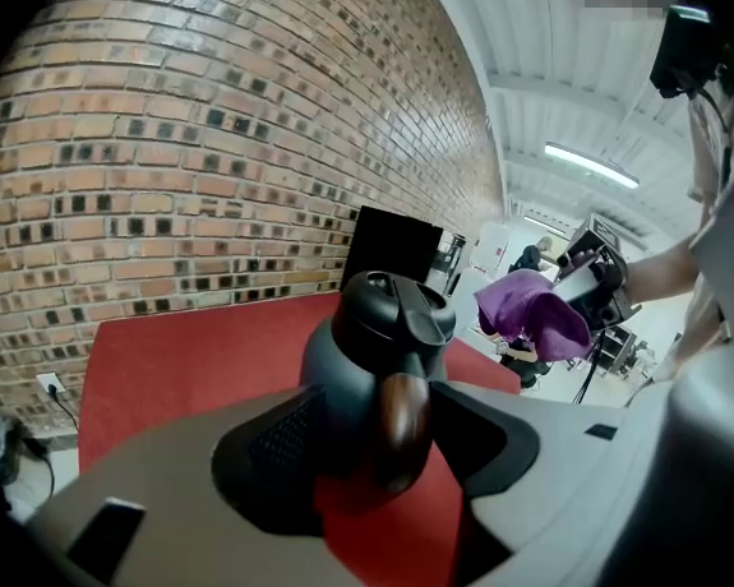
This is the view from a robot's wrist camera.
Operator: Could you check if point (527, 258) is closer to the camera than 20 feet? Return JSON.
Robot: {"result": true}
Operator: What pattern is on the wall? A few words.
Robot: Bricks with dark patches
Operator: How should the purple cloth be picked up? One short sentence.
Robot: Pinch a loose fold gently and lift it slowly.
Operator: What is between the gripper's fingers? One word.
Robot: Kettle
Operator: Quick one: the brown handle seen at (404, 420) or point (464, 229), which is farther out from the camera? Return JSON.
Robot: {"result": "point (464, 229)"}
